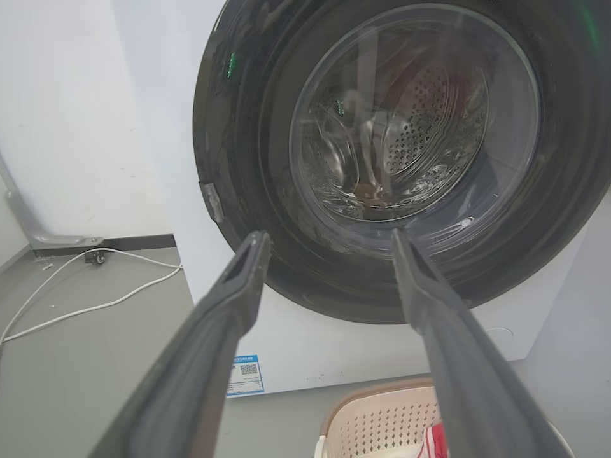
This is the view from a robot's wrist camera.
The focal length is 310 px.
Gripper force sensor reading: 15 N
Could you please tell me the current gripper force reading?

15 N

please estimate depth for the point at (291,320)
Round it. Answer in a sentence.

In camera coordinates, the point at (291,320) has a depth of 51 cm.

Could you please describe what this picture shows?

A gripper with two grey fingers is in front of a white front-loading machine with a round dark-rimmed door, with a light-coloured perforated basket on the floor below and a white cable to the left.

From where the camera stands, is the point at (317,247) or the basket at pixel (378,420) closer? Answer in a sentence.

Of the point at (317,247) and the basket at pixel (378,420), the camera is closer to the point at (317,247).

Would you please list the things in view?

Washing machine, basket, red and white item, white cable, gripper fingers

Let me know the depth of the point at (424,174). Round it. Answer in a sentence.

The point at (424,174) appears at a camera distance of 44 cm.

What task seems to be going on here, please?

Apparently handling laundry at a washing machine

